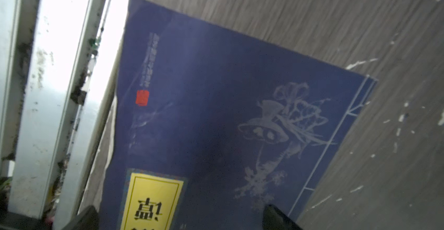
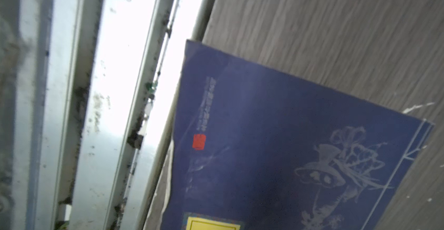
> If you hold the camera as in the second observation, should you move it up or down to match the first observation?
down
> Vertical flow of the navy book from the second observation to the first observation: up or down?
up
